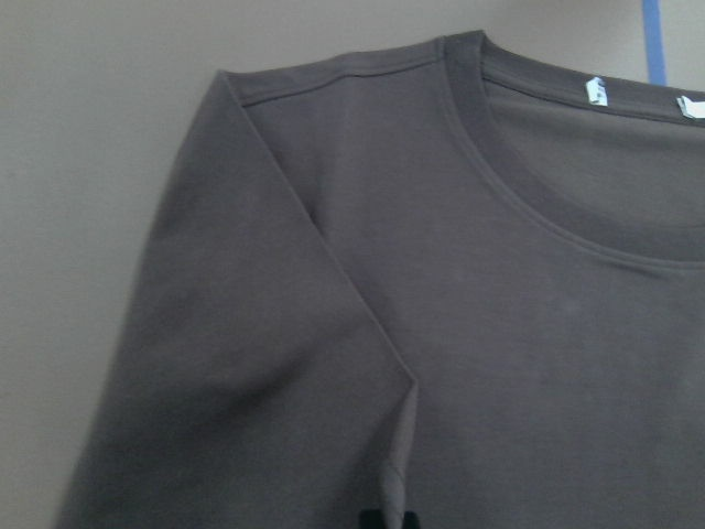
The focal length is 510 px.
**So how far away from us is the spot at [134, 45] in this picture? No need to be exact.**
24 centimetres

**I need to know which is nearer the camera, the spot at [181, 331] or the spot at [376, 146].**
The spot at [181, 331]

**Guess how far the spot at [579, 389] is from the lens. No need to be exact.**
21 centimetres

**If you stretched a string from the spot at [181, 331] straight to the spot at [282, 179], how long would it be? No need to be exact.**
8 centimetres

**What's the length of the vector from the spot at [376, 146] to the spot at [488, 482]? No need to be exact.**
15 centimetres

